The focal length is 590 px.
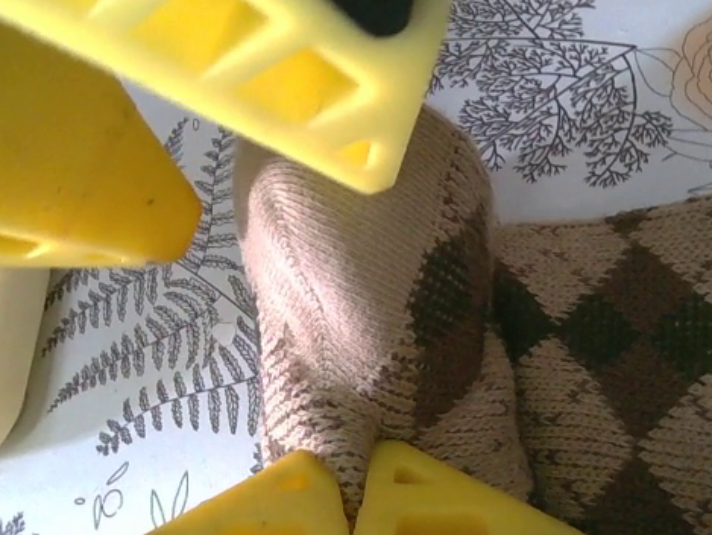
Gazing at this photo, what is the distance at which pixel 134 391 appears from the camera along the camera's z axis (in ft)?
0.49

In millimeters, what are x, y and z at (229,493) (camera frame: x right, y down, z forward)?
(-16, 29, 77)

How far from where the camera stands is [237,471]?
0.433ft

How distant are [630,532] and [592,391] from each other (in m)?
0.02

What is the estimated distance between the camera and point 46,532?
14.2 cm

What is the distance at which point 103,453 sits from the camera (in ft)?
0.48

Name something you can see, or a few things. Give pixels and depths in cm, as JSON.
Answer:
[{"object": "argyle sock", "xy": [356, 289], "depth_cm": 8.6}]

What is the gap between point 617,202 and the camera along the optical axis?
128mm

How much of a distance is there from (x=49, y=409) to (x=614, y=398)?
0.14m

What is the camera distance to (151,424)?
0.475 ft

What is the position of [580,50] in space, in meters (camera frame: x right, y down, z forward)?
(0.056, -0.054, 0.148)

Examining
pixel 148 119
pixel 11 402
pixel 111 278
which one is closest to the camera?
pixel 11 402

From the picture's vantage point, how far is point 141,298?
0.536 ft

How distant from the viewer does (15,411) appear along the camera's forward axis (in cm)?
15.0

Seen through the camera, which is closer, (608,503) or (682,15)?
(608,503)

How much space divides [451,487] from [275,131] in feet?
0.17

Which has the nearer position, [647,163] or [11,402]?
[647,163]
